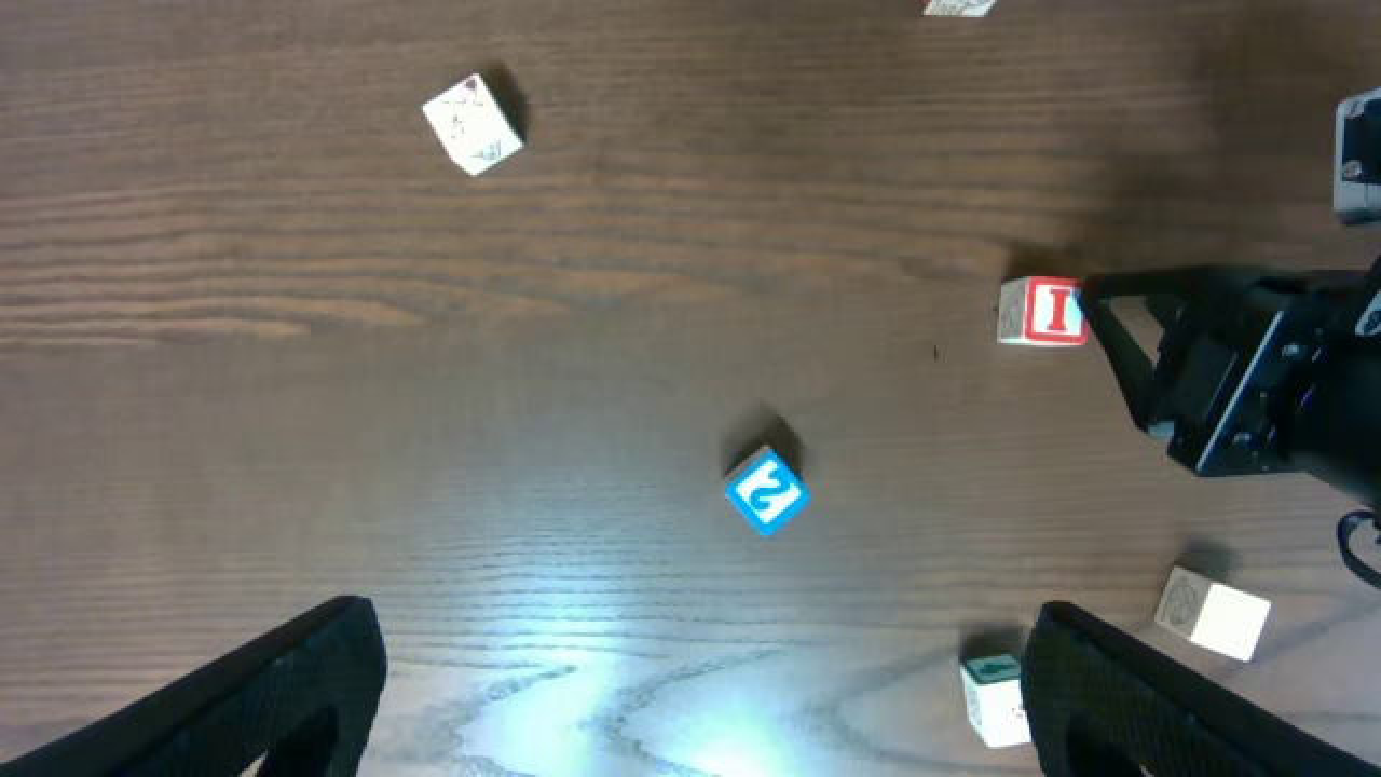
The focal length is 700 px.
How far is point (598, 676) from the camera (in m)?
0.359
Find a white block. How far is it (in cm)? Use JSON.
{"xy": [482, 141], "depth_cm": 32.2}
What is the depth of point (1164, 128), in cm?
34.9
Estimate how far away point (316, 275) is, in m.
0.352
